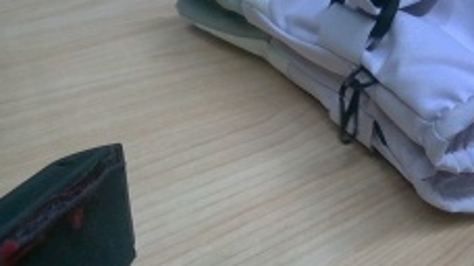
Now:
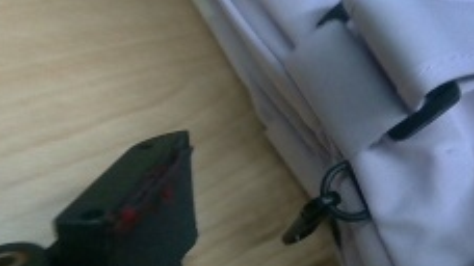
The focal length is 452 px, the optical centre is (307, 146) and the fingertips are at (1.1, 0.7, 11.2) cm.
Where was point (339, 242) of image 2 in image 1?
[382, 137]
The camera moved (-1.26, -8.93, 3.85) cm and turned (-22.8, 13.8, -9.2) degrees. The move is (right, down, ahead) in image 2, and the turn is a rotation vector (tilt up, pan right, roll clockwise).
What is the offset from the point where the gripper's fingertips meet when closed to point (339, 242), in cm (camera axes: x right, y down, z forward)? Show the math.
Match in image 1: (382, 137)
Lens distortion: small
Without the rotation = (382, 137) rotated by (22.8, -13.8, 9.2) degrees = (289, -49)
Shift in y = -49 - 242 = -291 px
Pixels from centre = -49 - 146 = -195 px
Depth = (focal length * move down - pixels from centre * move ahead) / shift = (452 * (-8.93) - (-195) * 3.85) / (-291) = (-4036.36 - (-750.75)) / (-291) = -3285.61 / (-291) = 11.3 cm
Right of the camera = (x - centre x) * depth / focal length = (339 - 307) * 11.3 / 452 = 0.8 cm
Down from the camera = (y - centre y) * depth / focal length = (242 - 146) * 11.3 / 452 = 2.4 cm
From the fingertips = (right, down, depth) - fingertips = (0.8, 2.4, 11.3) - (1.1, 0.7, 11.2) = (-0.3, 1.7, 0.1) cm
Between the fingers? maybe
